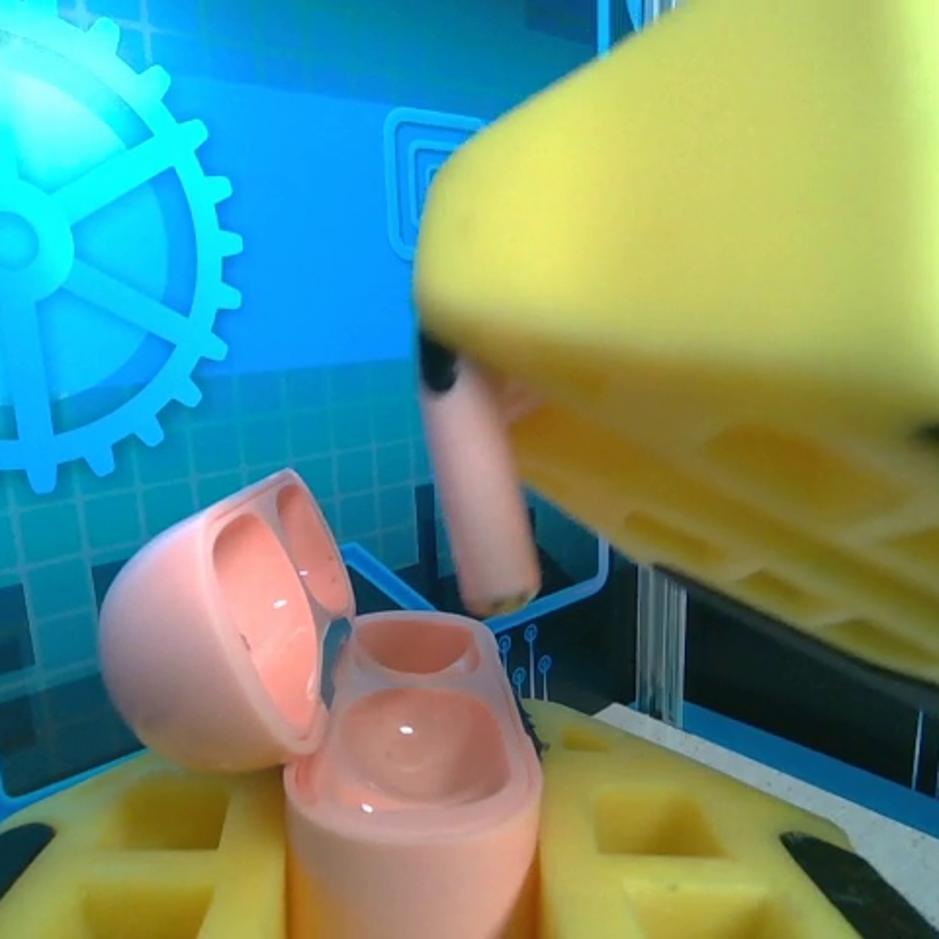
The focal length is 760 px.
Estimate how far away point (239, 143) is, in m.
0.51
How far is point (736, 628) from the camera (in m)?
0.80
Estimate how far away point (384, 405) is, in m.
0.60
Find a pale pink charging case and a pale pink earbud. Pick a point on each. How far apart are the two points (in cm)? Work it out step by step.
Pale pink charging case: at (403, 754), depth ≈ 6.6 cm
Pale pink earbud: at (480, 490), depth ≈ 5.4 cm
Offset across the image ≈ 2.4 cm
Depth offset = 6.6 - 5.4 = 1.2 cm
Distance = √(offset across the image² + depth offset²) = √(2.4² + 1.2²) = 2.7 cm
